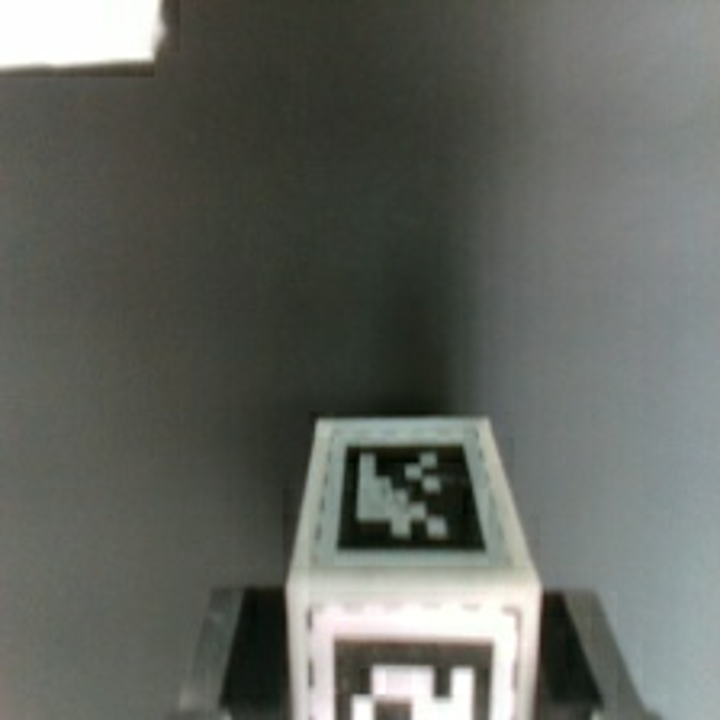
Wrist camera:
[INFO] distance from camera to pixel (467, 368) (centimeters): 9
[INFO] depth diff pixel (159, 638) - pixel (297, 81) (centimeters): 2
[INFO] pixel (432, 53) depth (centimeters): 8
[INFO] pixel (159, 638) to pixel (602, 522) straight line (centimeters): 9
[INFO] viewer distance to pixel (88, 467) (centimeters): 9
[INFO] viewer distance to pixel (602, 522) (centimeters): 9
[INFO] distance camera to pixel (11, 146) (centimeters): 8
[INFO] estimated 3D distance, pixel (11, 146) to pixel (297, 81) (centimeters): 5
